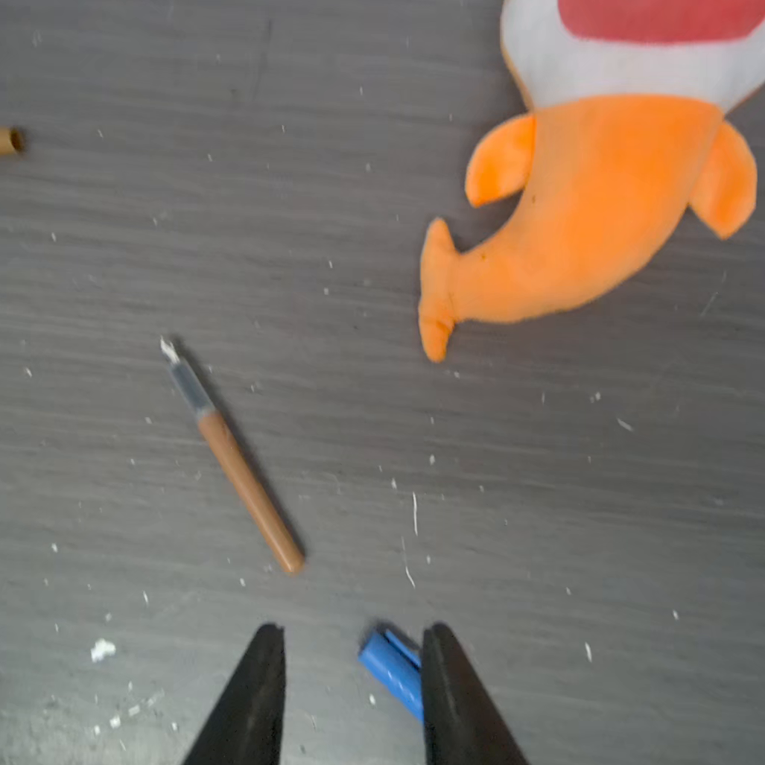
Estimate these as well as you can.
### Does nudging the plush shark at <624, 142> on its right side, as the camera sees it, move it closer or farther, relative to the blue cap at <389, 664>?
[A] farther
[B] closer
B

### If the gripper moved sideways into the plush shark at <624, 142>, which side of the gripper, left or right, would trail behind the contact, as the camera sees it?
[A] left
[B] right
A

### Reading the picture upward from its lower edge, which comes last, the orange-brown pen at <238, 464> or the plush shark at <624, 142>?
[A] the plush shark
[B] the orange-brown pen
A

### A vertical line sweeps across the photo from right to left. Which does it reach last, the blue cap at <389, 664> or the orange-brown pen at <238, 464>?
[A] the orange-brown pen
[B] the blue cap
A

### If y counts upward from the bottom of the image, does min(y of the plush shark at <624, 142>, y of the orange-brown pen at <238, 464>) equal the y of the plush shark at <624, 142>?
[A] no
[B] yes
A

